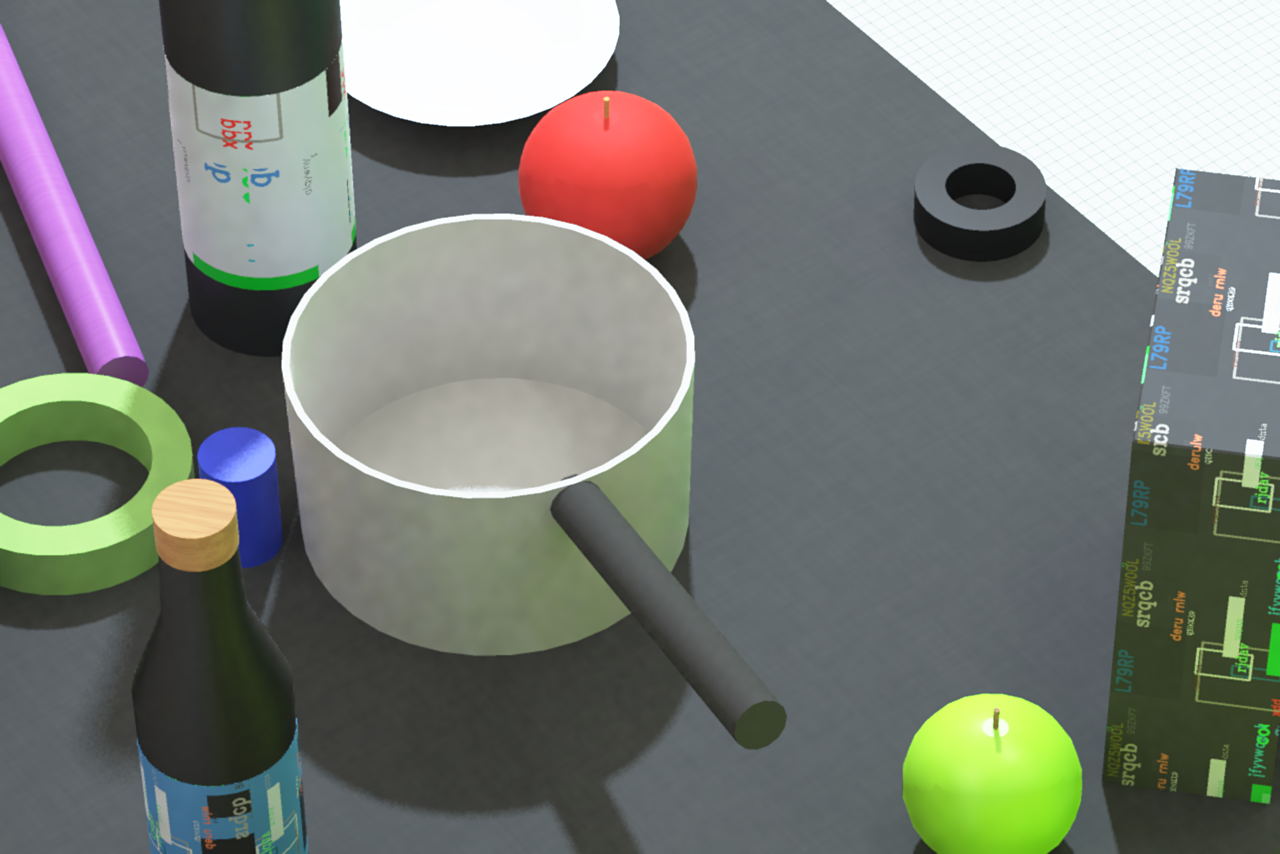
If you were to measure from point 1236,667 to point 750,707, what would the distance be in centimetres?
20.6

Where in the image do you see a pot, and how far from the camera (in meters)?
(505, 408), 2.066 meters

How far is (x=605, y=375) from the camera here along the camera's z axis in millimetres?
2058

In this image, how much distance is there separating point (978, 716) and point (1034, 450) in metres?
0.23

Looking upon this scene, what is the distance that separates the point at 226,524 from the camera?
5.573 feet

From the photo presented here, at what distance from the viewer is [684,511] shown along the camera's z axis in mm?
1996

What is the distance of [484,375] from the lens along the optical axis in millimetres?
2079

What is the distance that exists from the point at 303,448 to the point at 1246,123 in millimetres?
1705

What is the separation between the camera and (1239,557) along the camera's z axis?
1.81 metres

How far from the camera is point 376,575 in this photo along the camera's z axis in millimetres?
1953

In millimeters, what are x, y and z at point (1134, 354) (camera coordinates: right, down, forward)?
(217, -32, 2093)

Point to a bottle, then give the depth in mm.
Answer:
[214, 695], 1740 mm

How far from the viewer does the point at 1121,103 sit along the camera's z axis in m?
3.55

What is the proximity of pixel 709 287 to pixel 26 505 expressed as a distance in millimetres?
322

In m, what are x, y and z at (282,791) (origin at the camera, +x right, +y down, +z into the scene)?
(-0.134, 0.137, 1.785)

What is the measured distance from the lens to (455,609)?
76.72 inches

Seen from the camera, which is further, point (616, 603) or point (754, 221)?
point (754, 221)

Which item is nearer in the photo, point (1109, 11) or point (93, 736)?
point (93, 736)

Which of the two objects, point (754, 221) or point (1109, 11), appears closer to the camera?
point (754, 221)
